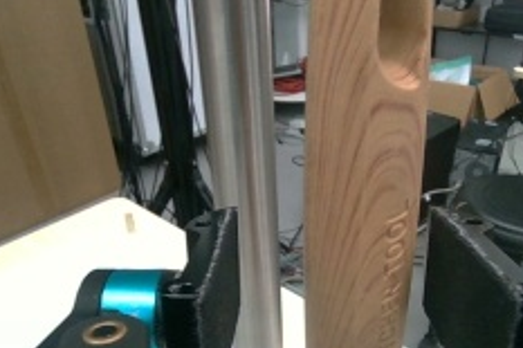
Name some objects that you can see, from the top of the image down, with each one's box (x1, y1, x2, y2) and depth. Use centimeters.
cardboard box: [433, 4, 480, 29], 287.5 cm
cardboard box: [429, 65, 519, 126], 242.0 cm

